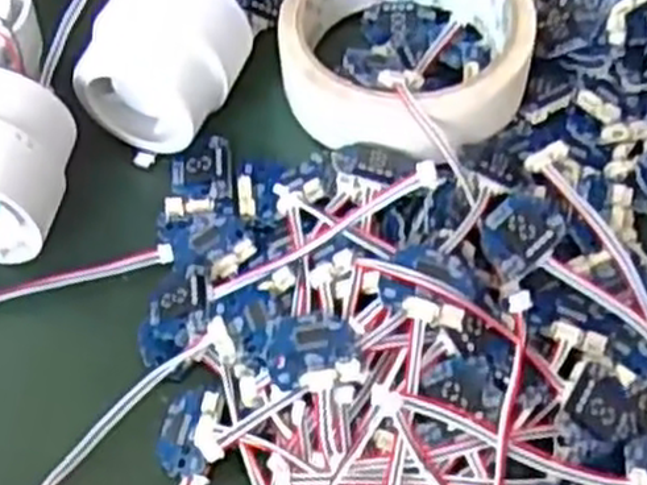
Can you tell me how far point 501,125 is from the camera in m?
0.377

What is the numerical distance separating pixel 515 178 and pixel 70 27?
17.2 centimetres

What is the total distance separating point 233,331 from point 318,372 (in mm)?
35

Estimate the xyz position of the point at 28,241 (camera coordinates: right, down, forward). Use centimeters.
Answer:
(-10.1, 0.0, 32.8)

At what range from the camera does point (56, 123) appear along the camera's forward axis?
0.335 meters

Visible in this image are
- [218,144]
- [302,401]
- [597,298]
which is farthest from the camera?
[218,144]

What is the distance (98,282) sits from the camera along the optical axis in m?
0.346

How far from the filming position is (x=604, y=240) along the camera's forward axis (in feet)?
1.147

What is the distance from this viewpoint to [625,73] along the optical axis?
1.313 ft

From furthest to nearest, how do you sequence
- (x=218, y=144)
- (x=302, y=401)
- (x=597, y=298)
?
(x=218, y=144), (x=597, y=298), (x=302, y=401)

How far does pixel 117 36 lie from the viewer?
360 millimetres

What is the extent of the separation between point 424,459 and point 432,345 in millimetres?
36

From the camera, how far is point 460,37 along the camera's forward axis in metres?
0.409

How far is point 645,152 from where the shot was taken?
1.256ft

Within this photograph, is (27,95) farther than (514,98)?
No

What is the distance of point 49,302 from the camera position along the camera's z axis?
1.119 feet

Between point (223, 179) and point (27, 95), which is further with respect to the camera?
point (223, 179)

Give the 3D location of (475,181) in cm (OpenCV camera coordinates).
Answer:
(5.3, -2.1, 34.9)

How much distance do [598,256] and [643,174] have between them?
4.2 cm

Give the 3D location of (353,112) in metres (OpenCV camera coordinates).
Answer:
(0.011, -0.047, 0.360)

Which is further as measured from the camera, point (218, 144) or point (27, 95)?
point (218, 144)

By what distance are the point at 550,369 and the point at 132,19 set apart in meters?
0.194
